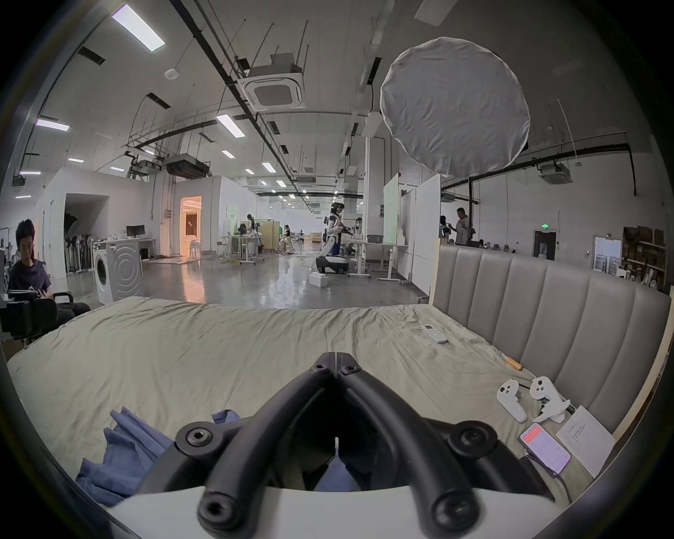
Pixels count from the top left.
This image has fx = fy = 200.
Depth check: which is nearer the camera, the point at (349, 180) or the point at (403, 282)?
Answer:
the point at (403, 282)
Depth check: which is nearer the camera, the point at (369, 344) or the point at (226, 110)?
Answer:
the point at (369, 344)
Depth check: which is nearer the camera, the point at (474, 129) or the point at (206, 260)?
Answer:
the point at (474, 129)
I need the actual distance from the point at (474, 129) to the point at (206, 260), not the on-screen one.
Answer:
approximately 6.92 m
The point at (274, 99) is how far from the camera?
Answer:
approximately 2.48 m
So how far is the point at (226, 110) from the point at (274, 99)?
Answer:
approximately 2.09 m
